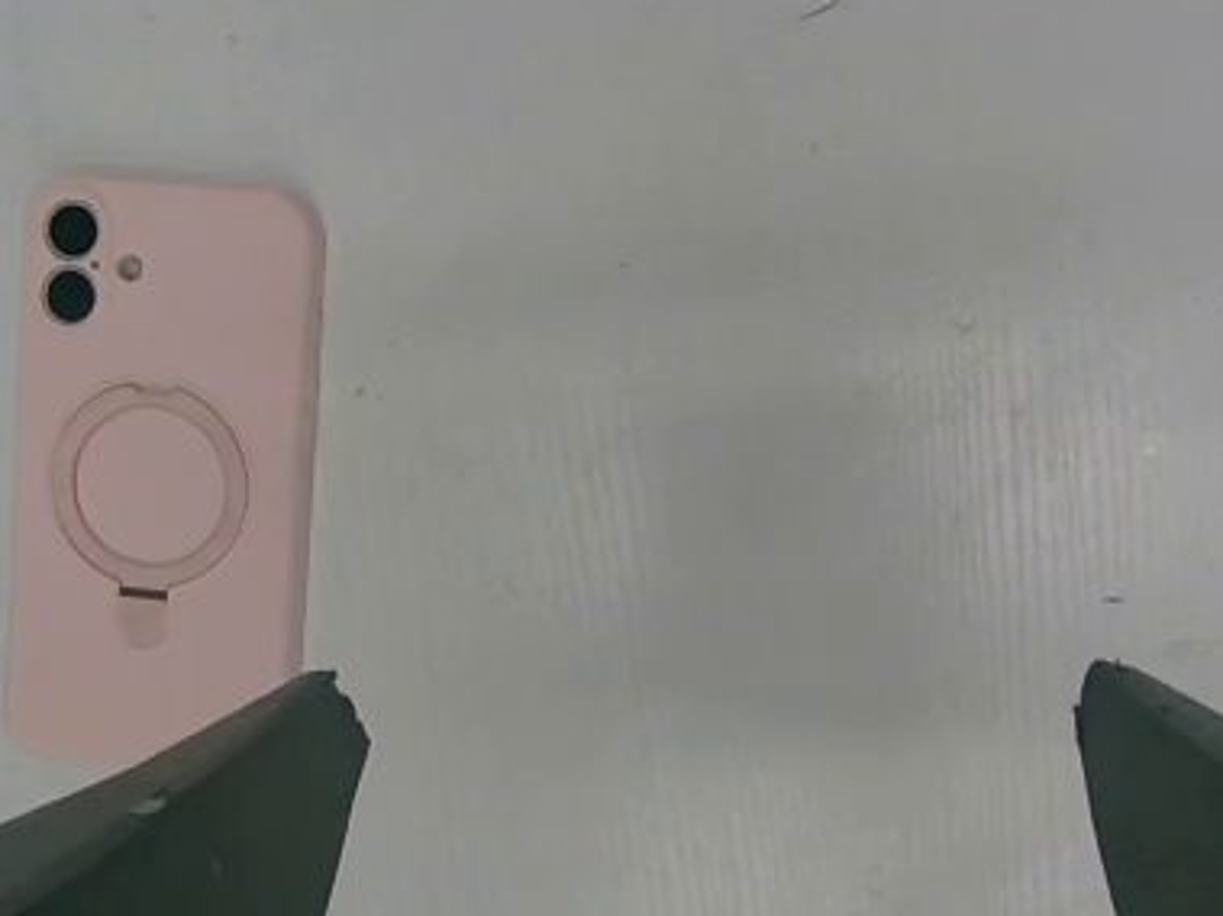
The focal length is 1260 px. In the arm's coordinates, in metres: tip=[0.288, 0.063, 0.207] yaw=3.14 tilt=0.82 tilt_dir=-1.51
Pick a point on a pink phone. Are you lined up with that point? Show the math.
Pink phone: pixel (166, 295)
Going straight down, the gripper lands at: (774, 562)
Offset right in the image ≈ -0.168 m
Offset up in the image ≈ 0.074 m
Image right, in the arm's axes = (cos(yaw), sin(yaw)) = (cos(3.14), sin(3.14)) = (-1.000, 0.002)
Image up, in the arm's axes = (-sin(yaw), cos(yaw)) = (-0.002, -1.000)
Move = offset right × image right + offset up × image up = -0.168 × (-1.000, 0.002) + 0.074 × (-0.002, -1.000) = (0.168, -0.074) m
Goal = tip + move = (0.288, 0.063) + (0.168, -0.074) = (0.456, -0.011) m
Length of the move = √(0.168² + (-0.074)²) = 0.184 m
Lined up (within 0.02 m)? 0.184 ≥ 0.02, so no
